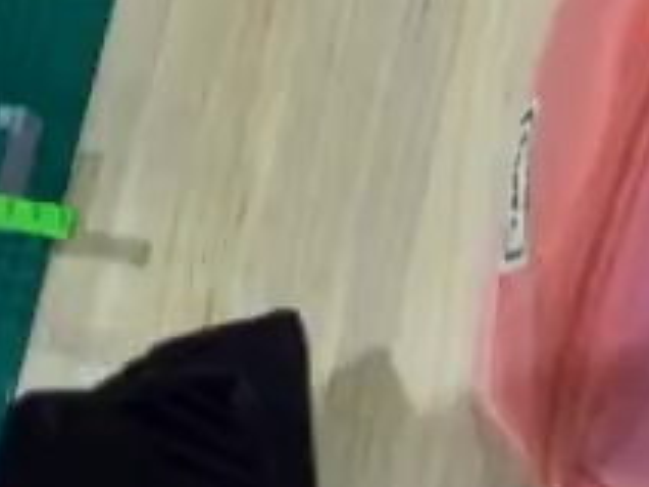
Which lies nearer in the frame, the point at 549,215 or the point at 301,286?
the point at 549,215

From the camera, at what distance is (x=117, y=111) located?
0.339 m

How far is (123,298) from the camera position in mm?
324

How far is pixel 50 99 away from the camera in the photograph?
0.345 m

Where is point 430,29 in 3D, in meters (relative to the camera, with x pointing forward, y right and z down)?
(0.315, 0.029, -0.060)

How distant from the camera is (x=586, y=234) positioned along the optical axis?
7.88 inches

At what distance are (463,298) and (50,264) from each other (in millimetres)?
126

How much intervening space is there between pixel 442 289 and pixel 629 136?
0.105 m

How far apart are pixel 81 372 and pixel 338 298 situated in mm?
81

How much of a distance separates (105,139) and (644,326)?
0.188 m

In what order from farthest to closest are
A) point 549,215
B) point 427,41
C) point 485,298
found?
point 427,41
point 485,298
point 549,215

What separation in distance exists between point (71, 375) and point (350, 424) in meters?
0.087

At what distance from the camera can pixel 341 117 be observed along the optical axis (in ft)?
1.039

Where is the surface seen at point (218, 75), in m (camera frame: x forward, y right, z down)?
(0.332, -0.032, -0.050)

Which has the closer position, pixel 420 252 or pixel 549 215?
pixel 549 215

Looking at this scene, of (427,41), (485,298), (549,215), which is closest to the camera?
(549,215)

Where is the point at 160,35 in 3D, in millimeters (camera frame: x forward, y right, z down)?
(341, -50, -64)

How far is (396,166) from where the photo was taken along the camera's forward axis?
0.309m

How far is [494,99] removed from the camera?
1.001ft

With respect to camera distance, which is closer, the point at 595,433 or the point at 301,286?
the point at 595,433

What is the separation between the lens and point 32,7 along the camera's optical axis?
1.165 ft

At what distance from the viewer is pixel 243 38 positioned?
0.332 meters

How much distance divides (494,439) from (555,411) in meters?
0.077
